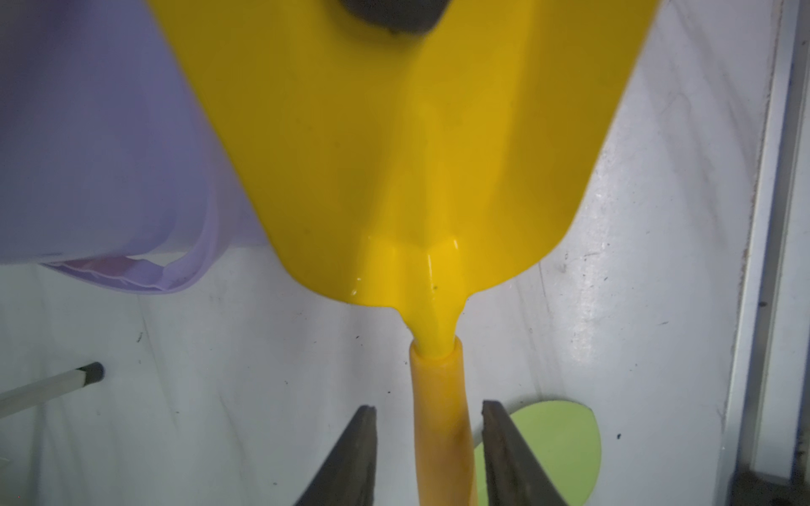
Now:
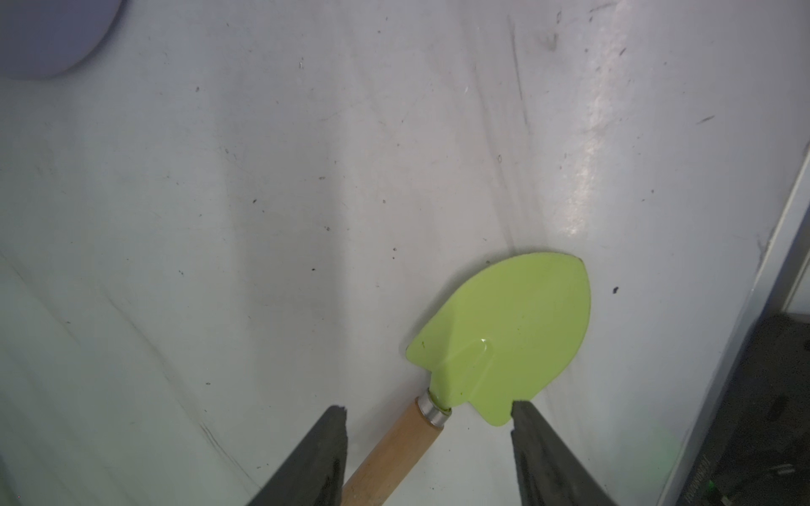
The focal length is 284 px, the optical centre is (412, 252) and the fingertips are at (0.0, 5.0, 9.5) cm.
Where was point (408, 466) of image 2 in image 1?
out of view
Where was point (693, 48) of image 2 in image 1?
[648, 282]
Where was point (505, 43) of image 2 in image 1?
[535, 265]
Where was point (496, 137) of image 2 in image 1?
[529, 317]
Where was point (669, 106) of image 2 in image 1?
[639, 312]
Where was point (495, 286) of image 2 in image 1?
[528, 423]
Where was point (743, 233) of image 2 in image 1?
[704, 402]
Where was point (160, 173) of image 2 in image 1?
[295, 310]
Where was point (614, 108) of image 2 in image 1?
[604, 309]
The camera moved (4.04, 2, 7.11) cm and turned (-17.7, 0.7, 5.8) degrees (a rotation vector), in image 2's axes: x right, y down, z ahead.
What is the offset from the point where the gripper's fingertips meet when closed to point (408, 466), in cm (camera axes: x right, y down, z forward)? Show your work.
In image 1: out of view, so can't triangulate
Estimated depth ≈ 15.7 cm
Right of the camera ≈ -0.3 cm
Down from the camera ≈ 11.1 cm
Offset = (right, down, depth) - fingertips = (-0.3, 11.1, 15.7) - (0.0, 5.0, 9.5) = (-0.3, 6.1, 6.2) cm
Between the fingers? no
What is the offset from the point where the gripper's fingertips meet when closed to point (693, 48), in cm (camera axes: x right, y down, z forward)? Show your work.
In image 1: (648, 282)
Lens distortion: small, but non-square pixels can throw off triangulation
Estimated depth ≈ 10.9 cm
Right of the camera ≈ 10.8 cm
Down from the camera ≈ -7.4 cm
Offset = (right, down, depth) - fingertips = (10.8, -7.4, 10.9) - (0.0, 5.0, 9.5) = (10.8, -12.4, 1.4) cm
Between the fingers? no
